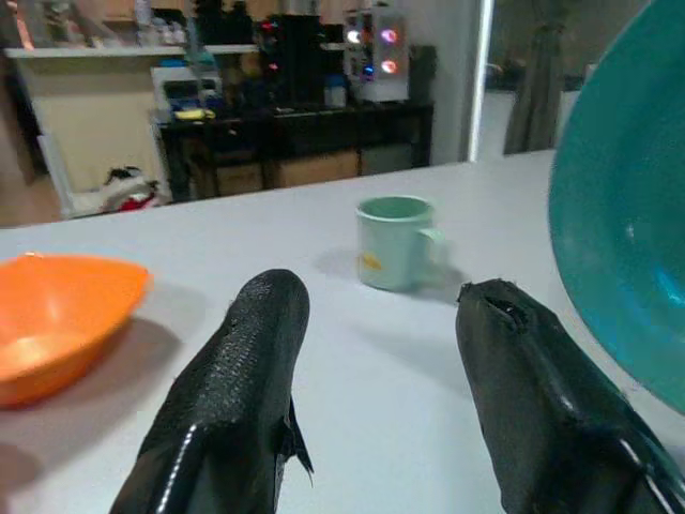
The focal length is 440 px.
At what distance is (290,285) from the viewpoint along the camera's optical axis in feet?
0.281

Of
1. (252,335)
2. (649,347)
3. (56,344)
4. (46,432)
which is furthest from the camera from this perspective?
(56,344)

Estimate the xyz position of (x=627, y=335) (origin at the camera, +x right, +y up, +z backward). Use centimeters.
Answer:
(13.8, -3.8, -21.2)

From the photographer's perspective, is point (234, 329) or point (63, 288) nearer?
point (234, 329)

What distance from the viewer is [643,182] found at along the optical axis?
0.198 metres

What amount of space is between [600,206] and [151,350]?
13.46 inches

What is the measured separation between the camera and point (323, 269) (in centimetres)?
49.7

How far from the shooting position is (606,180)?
20.7 cm

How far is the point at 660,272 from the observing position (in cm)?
21.8

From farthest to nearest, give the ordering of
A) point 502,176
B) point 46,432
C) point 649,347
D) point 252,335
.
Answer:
1. point 502,176
2. point 46,432
3. point 649,347
4. point 252,335

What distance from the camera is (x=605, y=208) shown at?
20.8 centimetres

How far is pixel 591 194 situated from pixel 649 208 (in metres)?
0.025

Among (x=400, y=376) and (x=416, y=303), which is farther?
(x=416, y=303)

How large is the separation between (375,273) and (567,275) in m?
0.246

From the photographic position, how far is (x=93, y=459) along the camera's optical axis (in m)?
0.267

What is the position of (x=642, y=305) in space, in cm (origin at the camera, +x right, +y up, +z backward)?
(14.9, -2.4, -21.8)

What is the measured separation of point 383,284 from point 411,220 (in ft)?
0.244

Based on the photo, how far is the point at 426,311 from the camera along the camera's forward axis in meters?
0.410

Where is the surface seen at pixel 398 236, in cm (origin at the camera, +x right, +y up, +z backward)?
(5.3, 2.1, -43.5)

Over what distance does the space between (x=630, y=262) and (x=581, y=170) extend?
5.7cm

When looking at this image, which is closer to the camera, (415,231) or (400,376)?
(400,376)

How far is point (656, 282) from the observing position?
0.715ft

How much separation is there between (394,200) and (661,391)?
345 mm
